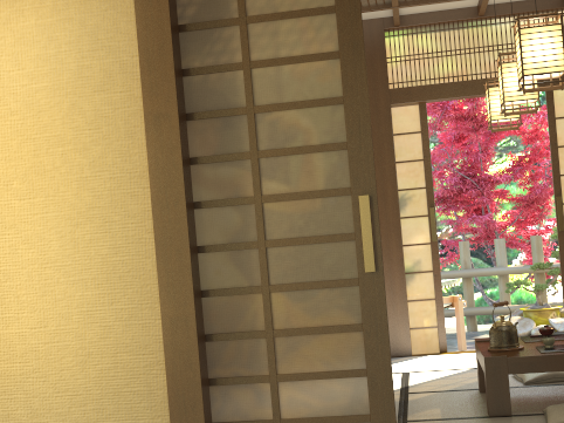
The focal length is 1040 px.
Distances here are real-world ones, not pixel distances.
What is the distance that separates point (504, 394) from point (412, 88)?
12.5 feet

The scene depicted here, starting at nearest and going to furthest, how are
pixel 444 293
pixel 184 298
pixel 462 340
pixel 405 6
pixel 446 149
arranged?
pixel 184 298
pixel 405 6
pixel 462 340
pixel 446 149
pixel 444 293

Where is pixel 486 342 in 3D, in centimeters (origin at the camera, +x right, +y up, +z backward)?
(134, -86, -688)

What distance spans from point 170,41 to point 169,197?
607 millimetres

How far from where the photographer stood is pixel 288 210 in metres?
4.16

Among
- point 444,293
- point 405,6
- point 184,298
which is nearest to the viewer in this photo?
point 184,298

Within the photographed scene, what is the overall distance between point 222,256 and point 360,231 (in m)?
0.57

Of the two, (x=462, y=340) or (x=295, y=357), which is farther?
(x=462, y=340)

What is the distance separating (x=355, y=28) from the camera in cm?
413

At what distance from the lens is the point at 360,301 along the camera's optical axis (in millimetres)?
4114

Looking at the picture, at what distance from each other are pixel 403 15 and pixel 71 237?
225 inches

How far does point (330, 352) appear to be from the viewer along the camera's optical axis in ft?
13.6

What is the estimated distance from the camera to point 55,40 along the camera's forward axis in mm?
4162

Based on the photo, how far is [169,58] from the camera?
159 inches

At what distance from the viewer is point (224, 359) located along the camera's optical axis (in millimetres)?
4193

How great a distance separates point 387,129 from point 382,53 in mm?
672

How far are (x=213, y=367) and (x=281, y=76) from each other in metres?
1.20

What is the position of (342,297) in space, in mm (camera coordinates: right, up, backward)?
(238, -340, -4135)

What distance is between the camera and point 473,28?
9.24 meters

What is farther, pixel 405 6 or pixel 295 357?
pixel 405 6

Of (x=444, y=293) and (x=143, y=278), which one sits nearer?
(x=143, y=278)

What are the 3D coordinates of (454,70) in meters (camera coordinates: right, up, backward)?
(1.51, 1.23, -9.26)

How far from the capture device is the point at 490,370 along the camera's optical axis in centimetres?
609
